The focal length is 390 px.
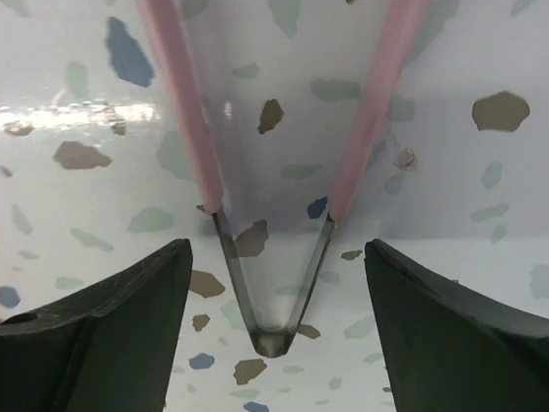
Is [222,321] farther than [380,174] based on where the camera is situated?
Yes

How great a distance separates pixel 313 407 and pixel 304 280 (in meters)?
0.103

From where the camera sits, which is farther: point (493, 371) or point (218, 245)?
point (218, 245)

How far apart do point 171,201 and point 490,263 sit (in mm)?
136

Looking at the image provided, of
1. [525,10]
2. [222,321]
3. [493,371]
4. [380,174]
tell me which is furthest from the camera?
[222,321]

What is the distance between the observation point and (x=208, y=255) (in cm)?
16.7

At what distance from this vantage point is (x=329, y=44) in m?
0.119

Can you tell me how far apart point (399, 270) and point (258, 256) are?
70 millimetres

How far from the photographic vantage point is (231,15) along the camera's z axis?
0.115 metres

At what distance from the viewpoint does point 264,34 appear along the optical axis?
0.118 meters

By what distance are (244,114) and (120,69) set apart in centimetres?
4.3

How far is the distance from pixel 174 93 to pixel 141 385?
89 millimetres

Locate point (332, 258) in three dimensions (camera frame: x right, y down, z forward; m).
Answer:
(0.025, 0.022, 0.166)

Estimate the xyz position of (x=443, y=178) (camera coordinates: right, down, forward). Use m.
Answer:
(0.063, -0.010, 0.143)

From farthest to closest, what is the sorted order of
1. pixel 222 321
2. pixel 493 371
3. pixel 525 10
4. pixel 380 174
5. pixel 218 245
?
pixel 222 321, pixel 218 245, pixel 380 174, pixel 525 10, pixel 493 371

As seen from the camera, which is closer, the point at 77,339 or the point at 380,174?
the point at 77,339

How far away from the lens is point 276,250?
16.4cm

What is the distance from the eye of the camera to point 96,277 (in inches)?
6.95

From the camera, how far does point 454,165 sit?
14.0 centimetres

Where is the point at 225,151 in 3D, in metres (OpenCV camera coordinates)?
(-0.018, -0.020, 0.140)

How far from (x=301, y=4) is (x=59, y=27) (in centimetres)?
7.5

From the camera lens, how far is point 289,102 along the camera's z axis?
12.9cm

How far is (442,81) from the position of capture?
12.4 cm
